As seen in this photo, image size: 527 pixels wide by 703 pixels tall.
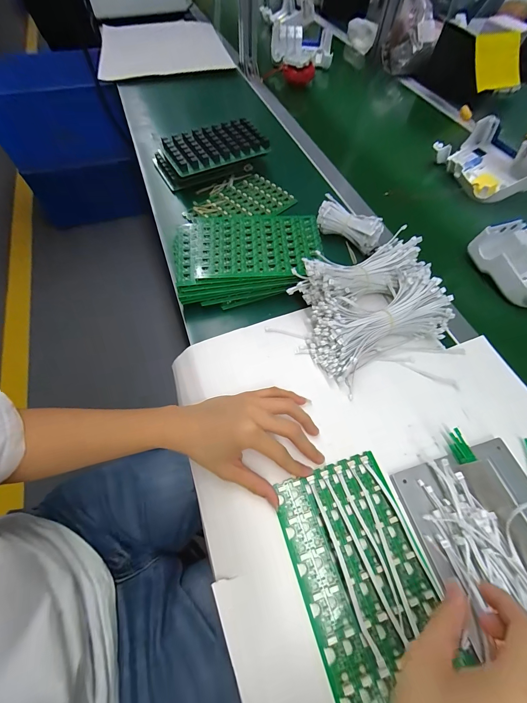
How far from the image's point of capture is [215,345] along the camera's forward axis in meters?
0.401

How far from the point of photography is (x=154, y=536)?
0.454m

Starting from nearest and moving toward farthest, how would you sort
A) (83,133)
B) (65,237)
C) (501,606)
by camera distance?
(501,606) < (83,133) < (65,237)

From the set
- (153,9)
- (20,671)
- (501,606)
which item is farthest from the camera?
(153,9)

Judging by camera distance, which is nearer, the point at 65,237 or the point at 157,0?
the point at 157,0

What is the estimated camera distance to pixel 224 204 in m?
0.538

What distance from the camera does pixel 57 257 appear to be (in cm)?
183.9

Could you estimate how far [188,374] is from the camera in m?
0.412

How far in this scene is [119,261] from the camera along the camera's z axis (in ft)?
5.977

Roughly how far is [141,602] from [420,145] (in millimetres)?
1410

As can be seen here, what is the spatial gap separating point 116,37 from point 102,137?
0.377 m

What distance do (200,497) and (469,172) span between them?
2.393 feet

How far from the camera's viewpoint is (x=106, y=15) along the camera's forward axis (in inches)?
39.42

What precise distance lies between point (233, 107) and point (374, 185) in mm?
669

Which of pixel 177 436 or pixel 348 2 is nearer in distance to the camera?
pixel 177 436

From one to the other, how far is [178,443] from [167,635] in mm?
268

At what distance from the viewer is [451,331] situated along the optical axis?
15.68 inches

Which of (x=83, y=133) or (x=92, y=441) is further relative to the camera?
(x=83, y=133)

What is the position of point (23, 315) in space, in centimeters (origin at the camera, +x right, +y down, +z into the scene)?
(-139.3, -21.1, 168.2)

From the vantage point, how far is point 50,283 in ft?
6.595

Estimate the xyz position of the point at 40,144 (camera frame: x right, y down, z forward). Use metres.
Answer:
(-1.071, -0.993, 1.396)

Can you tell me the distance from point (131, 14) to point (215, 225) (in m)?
1.170

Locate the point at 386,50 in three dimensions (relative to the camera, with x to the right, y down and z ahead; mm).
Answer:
(357, -875, 844)
